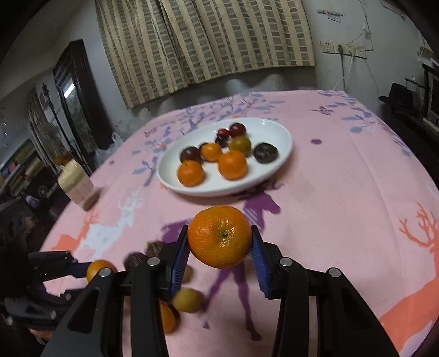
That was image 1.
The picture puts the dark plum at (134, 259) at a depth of 16.1 centimeters.
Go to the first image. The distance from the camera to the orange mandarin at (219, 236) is 9.8 centimeters.
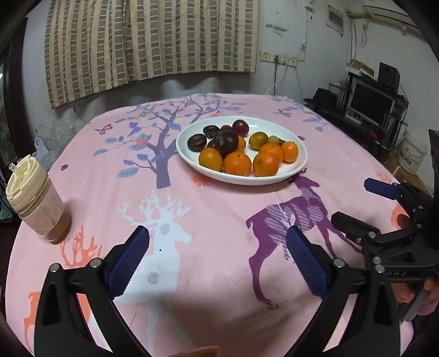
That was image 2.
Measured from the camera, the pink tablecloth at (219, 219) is 21.4 centimeters away.
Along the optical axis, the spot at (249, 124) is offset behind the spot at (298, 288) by 26.9 centimeters.
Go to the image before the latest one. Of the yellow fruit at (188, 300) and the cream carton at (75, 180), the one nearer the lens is the yellow fruit.
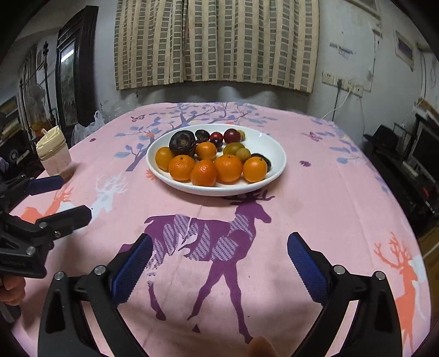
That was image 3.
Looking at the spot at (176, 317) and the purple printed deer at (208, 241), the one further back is the purple printed deer at (208, 241).
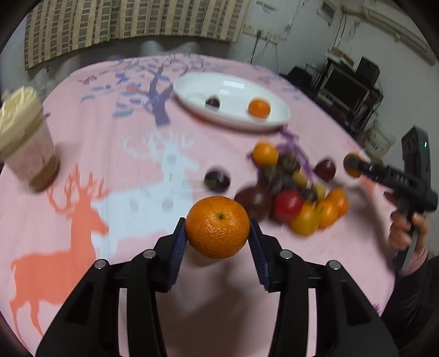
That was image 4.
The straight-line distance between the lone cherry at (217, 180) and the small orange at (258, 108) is 19.8 centimeters.
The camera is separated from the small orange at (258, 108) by 29.8 centimeters.
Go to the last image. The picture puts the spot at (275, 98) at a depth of 37.5 centimeters.
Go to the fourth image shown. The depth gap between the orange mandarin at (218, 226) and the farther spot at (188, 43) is 72.4 centimeters.
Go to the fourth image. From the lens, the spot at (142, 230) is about 14.5 centimeters away.
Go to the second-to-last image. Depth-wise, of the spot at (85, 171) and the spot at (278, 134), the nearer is the spot at (85, 171).
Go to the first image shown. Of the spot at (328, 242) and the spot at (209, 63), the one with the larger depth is the spot at (209, 63).
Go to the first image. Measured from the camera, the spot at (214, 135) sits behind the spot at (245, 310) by 26.6 centimeters.
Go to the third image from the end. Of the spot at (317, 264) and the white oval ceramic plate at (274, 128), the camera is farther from the white oval ceramic plate at (274, 128).
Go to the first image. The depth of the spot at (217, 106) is 59.6 centimeters.
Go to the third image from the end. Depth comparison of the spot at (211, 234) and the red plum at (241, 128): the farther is the red plum at (241, 128).
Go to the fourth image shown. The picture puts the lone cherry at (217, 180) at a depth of 18.1 centimeters.
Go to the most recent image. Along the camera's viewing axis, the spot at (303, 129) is 35.8 centimeters out.
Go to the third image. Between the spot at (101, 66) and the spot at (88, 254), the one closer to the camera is the spot at (88, 254).
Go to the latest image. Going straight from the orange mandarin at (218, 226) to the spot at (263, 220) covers 9.8 centimeters.
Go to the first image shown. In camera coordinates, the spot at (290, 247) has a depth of 16.2 centimeters.
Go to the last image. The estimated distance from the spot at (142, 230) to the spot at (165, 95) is 28.0 centimeters.
